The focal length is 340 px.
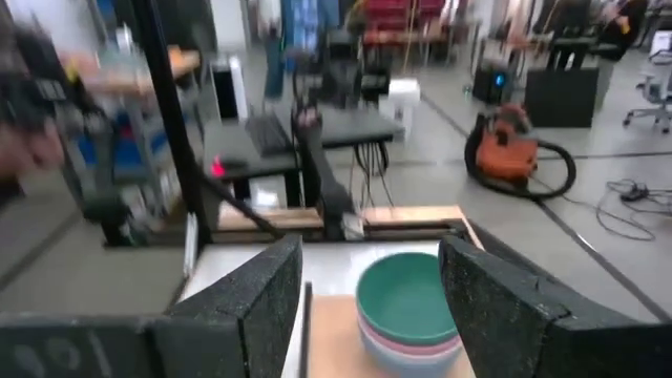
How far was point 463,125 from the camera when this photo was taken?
4.725 m

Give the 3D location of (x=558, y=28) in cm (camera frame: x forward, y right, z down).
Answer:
(458.2, 296.2, -224.5)

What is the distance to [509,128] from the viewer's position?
3360mm

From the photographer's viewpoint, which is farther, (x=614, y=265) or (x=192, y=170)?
(x=614, y=265)

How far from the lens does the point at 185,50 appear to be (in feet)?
12.905

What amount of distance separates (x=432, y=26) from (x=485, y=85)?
1339 mm

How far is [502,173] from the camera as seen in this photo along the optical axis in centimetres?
328.4

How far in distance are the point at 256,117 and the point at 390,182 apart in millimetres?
1787

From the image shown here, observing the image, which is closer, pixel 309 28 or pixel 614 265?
pixel 309 28

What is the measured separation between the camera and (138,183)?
3.115 meters

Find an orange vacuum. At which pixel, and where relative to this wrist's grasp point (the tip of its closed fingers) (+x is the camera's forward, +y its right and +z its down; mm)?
(515, 147), offset (3250, 1719, -472)

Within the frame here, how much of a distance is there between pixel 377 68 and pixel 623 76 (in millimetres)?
7176

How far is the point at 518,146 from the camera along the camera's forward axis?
3353 mm

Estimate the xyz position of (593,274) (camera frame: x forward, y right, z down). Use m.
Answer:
(2.160, 1.626, 0.525)

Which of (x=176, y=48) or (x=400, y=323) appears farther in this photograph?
(x=176, y=48)

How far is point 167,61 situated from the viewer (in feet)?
2.348

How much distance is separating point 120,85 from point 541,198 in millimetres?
3442

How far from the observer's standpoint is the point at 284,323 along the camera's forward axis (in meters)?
0.085
